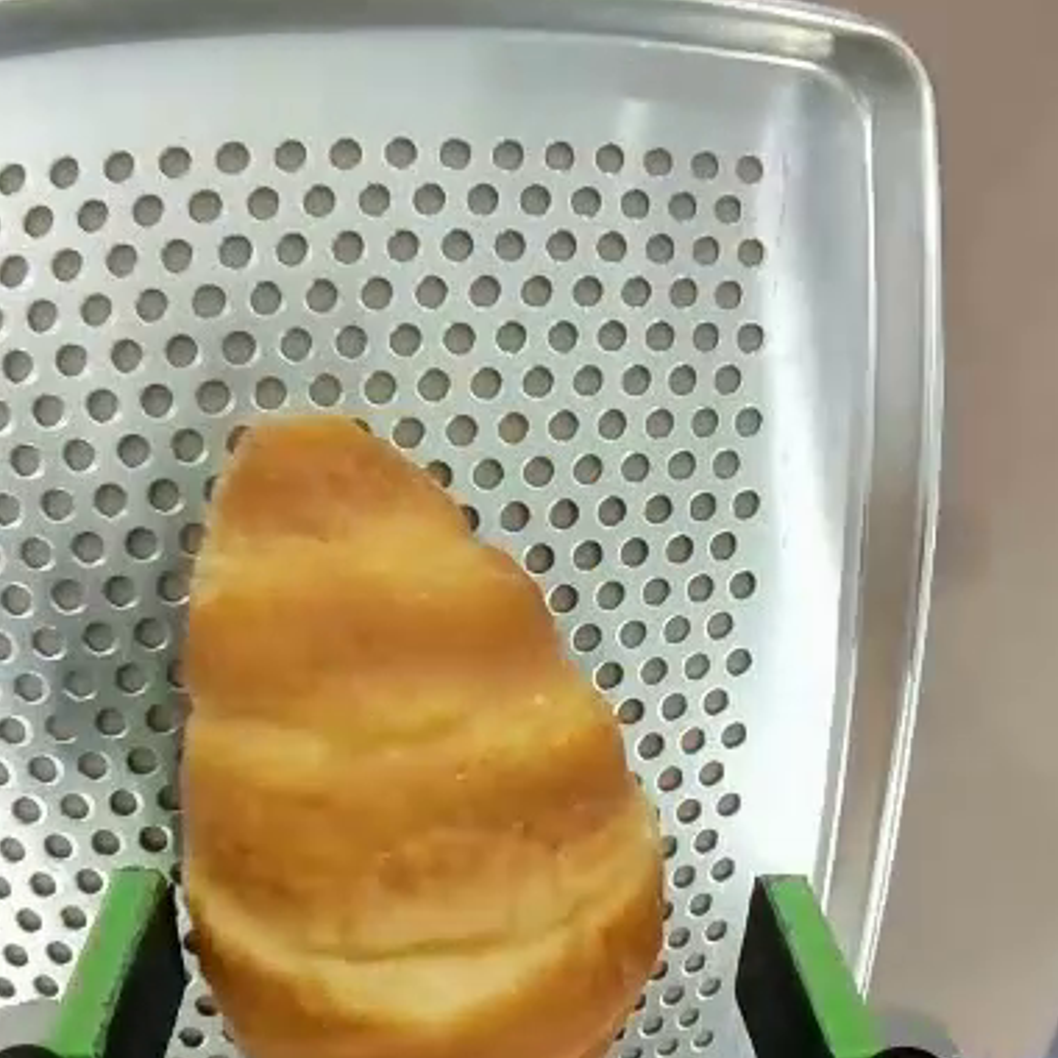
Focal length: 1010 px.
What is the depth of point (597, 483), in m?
0.157
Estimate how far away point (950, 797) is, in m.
0.191
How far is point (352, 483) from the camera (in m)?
0.123
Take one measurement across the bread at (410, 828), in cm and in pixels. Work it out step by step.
True size ≈ 6.4 cm
Opposite edges: (185, 828), (655, 828)
Size in the image = 655 - 185 = 470 px
